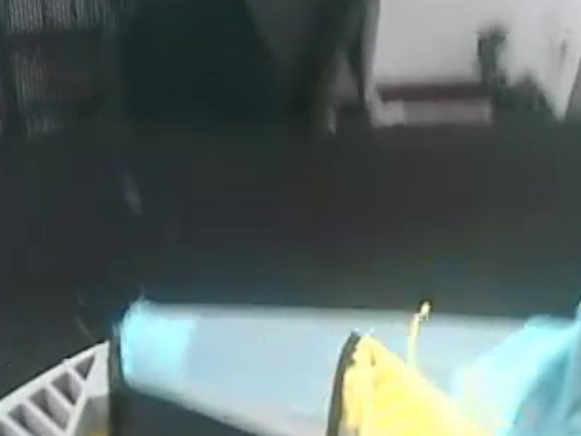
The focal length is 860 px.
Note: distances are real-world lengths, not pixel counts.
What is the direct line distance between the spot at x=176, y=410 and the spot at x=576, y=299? My estimate is 7.6 in.
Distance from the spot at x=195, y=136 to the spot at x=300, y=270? ~5.2 in
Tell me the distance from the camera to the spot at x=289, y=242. Estimated at 17.5 in.
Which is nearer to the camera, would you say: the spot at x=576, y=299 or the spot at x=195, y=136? The spot at x=576, y=299, I think.
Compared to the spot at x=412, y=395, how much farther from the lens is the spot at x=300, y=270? Just about 12.1 in.
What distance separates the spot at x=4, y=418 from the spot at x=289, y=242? Roughly 13.4 in in a straight line.
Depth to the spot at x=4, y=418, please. The camera is 4.2 in from the spot at x=4, y=418.
